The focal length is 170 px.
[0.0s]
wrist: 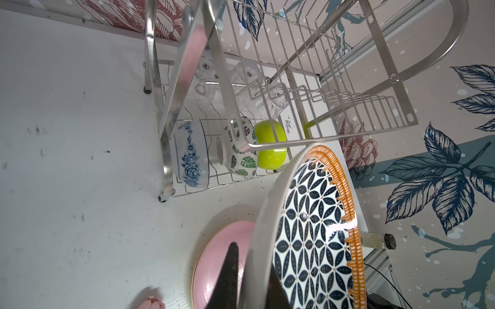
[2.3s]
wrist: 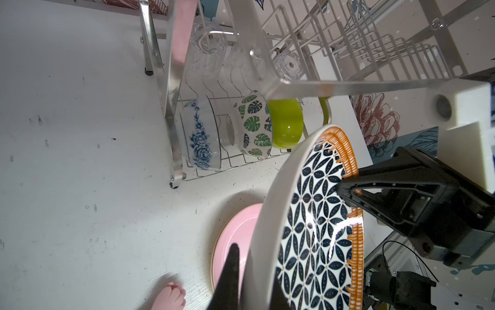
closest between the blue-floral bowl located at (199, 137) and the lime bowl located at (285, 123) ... blue-floral bowl
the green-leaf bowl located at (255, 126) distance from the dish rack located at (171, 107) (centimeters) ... 13
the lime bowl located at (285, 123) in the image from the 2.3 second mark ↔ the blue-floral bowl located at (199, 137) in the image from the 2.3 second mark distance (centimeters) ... 17
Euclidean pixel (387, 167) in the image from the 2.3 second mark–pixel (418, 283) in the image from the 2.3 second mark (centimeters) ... 42
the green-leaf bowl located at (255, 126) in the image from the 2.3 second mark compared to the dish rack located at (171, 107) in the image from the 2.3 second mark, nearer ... dish rack
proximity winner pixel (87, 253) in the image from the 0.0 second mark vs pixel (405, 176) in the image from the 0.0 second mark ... pixel (87, 253) in the image from the 0.0 second mark
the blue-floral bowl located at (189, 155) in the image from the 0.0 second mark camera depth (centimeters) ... 26
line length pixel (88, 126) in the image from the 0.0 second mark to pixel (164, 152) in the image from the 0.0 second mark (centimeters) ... 20
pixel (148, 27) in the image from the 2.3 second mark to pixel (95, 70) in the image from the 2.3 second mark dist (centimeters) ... 17
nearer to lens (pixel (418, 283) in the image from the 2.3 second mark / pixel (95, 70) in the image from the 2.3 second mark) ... pixel (95, 70) in the image from the 2.3 second mark
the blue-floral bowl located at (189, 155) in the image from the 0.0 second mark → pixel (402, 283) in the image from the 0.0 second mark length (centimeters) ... 91
